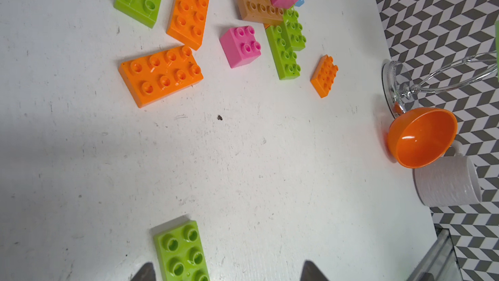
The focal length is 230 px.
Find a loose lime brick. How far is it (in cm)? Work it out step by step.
Pixel: (185, 272)
Edges: (164, 279), (207, 269)
Apparent span = √((207 − 164)² + (279 − 269)²) = 44 px
Physical span ≈ 3.4 cm
Depth = focal length × physical span / apparent span = 230 × 3.4 / 44 = 17.8 cm
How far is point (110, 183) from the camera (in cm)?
15.9
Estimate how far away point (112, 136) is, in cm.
16.5
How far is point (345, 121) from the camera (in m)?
0.37
